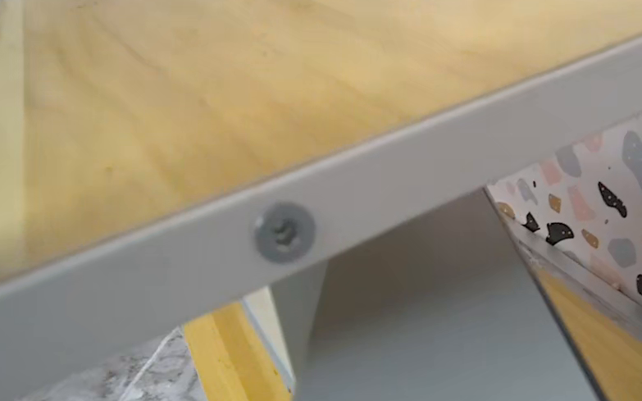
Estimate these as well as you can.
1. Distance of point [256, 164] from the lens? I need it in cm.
7.4 centimeters
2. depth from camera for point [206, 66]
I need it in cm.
11.9 centimeters
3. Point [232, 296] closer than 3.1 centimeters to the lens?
No
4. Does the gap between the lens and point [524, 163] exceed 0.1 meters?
No
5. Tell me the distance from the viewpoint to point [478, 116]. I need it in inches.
3.0 inches
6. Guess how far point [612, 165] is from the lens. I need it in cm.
49.4 centimeters
